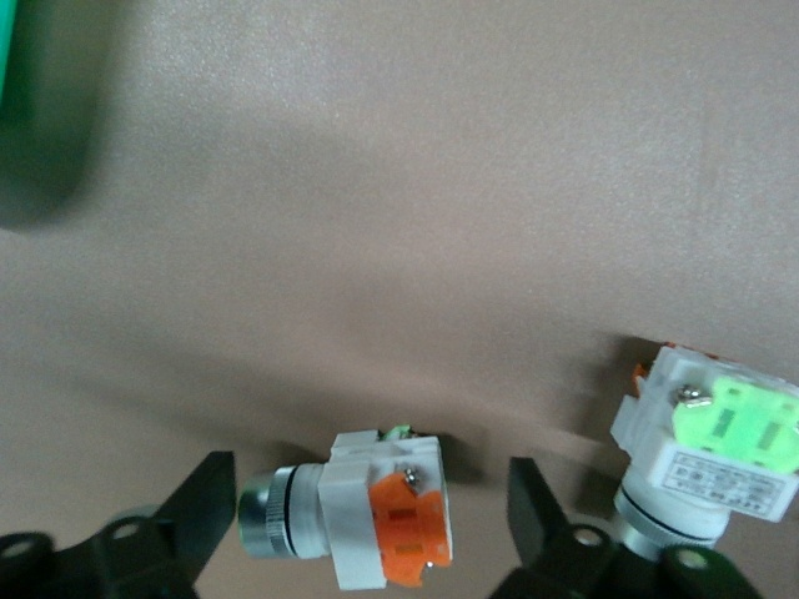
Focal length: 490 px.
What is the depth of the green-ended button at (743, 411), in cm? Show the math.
Actual span: about 2.0 cm
Edges: (731, 457), (751, 383)
Span in the image = sqrt((751 - 731)^2 + (457 - 383)^2) = 77 px
Distance from the camera = focal length * actual span / span in the image = 490 * 2.0 / 77 = 12.7 cm
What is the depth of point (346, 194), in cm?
14.3
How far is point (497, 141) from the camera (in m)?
0.137
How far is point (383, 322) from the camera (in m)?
0.152
